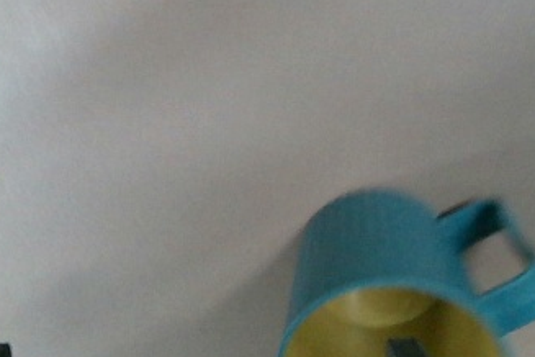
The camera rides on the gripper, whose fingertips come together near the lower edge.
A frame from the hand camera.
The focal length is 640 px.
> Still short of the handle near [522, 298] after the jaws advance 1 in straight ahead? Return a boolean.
true
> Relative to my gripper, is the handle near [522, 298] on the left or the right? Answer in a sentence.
To line up with the handle near [522, 298], the gripper must shift right.
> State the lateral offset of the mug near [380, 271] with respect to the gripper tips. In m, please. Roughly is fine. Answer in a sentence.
The left-right offset of the mug near [380, 271] with respect to the end effector is 0.06 m right.
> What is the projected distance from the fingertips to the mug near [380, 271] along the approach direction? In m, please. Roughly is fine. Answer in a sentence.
Along where the gripper points, the separation between its tips and the mug near [380, 271] is 0.06 m.
